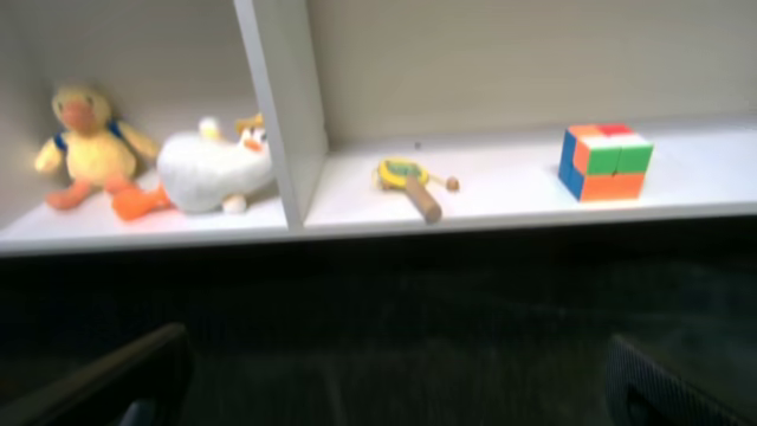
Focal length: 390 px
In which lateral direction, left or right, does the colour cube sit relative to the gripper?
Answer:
right
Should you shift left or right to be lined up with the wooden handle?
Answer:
right
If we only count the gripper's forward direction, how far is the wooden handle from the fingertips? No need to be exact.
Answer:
9 inches
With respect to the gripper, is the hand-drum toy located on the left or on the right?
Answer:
right
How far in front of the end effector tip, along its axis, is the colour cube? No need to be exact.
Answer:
9 inches
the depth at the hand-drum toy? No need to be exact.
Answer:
15 inches
